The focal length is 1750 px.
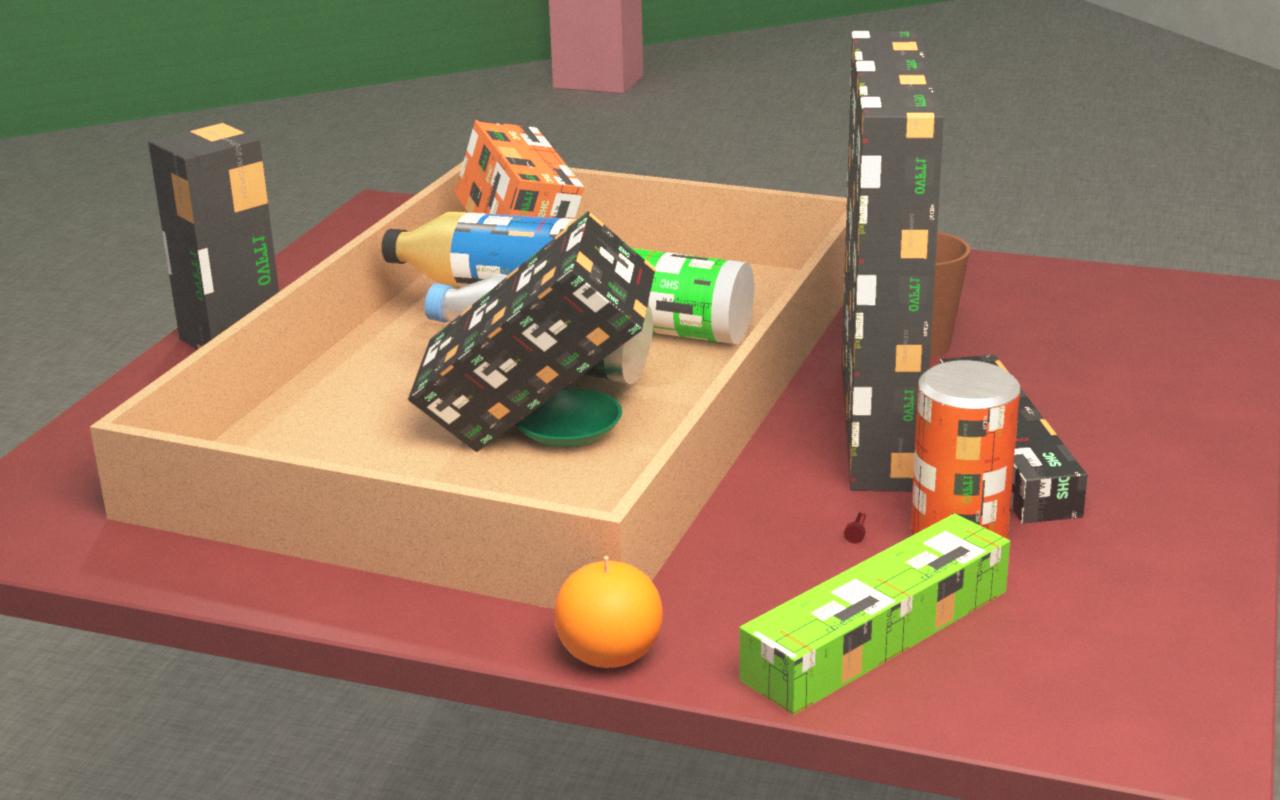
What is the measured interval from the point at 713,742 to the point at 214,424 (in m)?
0.516

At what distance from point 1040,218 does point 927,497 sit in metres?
2.588

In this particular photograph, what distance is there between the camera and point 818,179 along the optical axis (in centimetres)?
388.0

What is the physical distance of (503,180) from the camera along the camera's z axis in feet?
4.961

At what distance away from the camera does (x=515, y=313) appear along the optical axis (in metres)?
1.232

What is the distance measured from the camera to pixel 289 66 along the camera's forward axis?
449.8 centimetres

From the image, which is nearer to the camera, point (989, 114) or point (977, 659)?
point (977, 659)

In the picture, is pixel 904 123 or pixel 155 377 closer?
pixel 904 123

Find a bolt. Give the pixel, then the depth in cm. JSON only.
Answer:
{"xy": [855, 529], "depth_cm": 119.7}

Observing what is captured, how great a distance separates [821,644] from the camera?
102.8 cm

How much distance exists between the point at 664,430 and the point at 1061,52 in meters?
3.684

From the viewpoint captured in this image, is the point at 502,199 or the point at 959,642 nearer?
the point at 959,642

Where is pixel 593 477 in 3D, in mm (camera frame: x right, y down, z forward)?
(-34, 57, 1288)

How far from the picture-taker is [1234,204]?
3682mm

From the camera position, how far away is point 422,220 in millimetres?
1625

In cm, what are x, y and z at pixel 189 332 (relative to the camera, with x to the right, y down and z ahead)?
(-38.9, -5.8, 150.8)

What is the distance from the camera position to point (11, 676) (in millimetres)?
2274

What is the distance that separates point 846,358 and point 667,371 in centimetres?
16.3
